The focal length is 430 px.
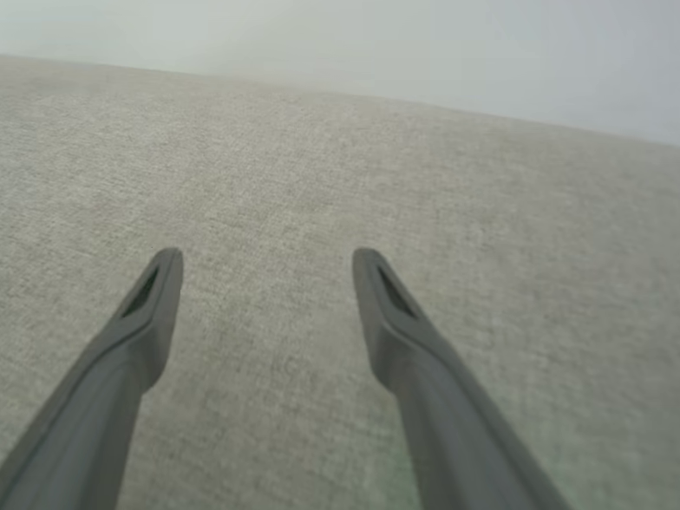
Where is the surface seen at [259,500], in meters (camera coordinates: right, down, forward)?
(-0.016, 0.049, 0.084)

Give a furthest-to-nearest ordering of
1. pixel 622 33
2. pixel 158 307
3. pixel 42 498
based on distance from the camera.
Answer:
pixel 622 33 → pixel 158 307 → pixel 42 498

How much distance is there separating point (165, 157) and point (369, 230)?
102 mm

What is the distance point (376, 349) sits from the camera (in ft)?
0.28

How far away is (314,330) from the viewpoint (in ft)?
0.39

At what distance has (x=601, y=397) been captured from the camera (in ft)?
0.37

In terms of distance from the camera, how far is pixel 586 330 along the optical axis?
5.14 inches

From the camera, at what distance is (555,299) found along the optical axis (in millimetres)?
138

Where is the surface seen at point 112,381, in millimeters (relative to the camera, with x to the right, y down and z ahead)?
(-39, 22, 68)

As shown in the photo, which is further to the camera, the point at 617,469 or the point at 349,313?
the point at 349,313

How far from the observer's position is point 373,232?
155 millimetres

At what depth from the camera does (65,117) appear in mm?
213

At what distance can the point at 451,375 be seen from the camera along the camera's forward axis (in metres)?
0.07

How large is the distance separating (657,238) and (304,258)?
0.430ft

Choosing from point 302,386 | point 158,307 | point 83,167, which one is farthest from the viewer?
point 83,167

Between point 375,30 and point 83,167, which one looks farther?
point 375,30

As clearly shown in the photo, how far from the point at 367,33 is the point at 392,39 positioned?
0.089 ft

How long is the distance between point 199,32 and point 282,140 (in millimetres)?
373

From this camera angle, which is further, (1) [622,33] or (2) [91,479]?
(1) [622,33]

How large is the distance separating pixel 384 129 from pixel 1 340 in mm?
201

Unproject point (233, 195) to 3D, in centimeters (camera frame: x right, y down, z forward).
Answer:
(-4.3, -2.4, 16.5)

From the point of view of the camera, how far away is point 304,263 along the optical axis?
0.453 ft

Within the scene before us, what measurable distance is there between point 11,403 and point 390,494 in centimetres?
8.9
